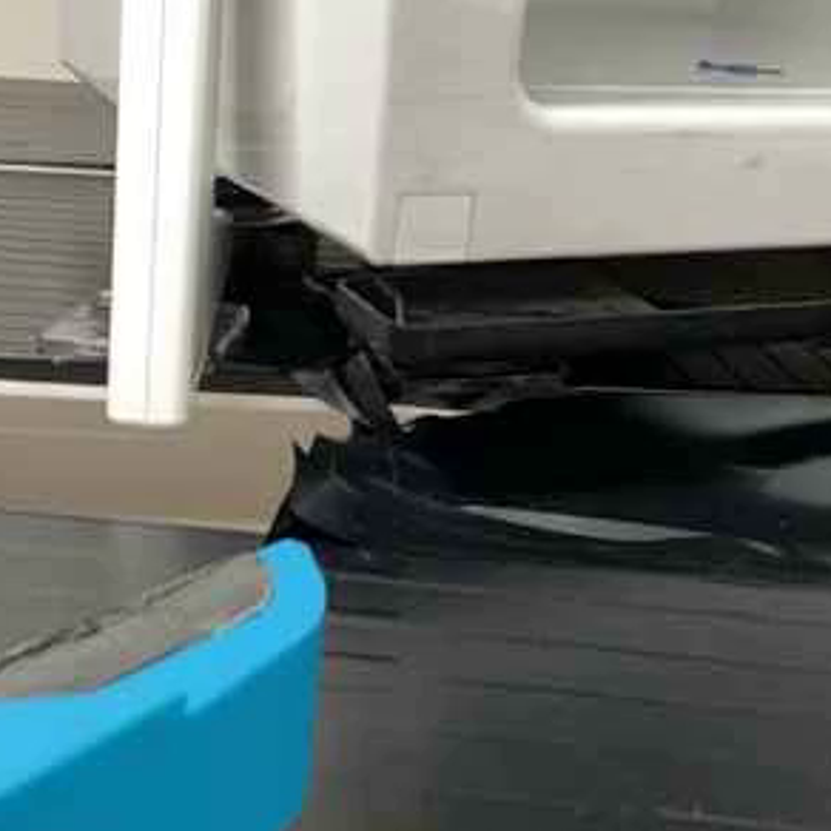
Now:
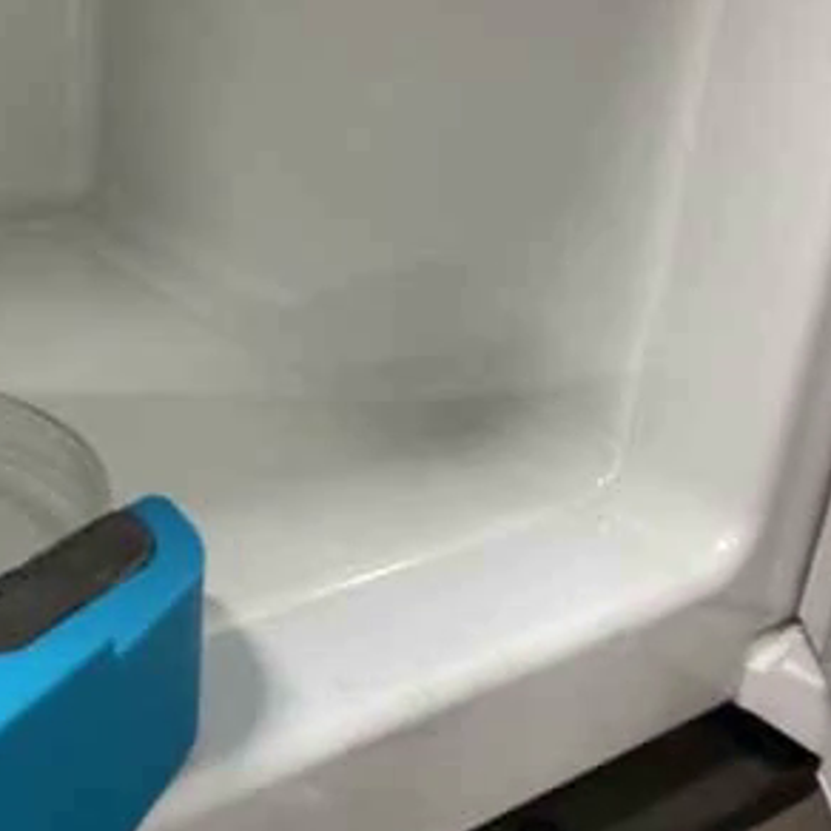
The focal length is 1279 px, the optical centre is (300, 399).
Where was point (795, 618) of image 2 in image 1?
out of view
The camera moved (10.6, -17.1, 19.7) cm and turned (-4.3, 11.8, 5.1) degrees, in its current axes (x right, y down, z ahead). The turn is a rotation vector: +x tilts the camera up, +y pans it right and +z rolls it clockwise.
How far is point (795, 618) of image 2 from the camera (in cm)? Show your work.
Match in image 1: out of view, so can't triangulate
Estimated depth ≈ 25.7 cm
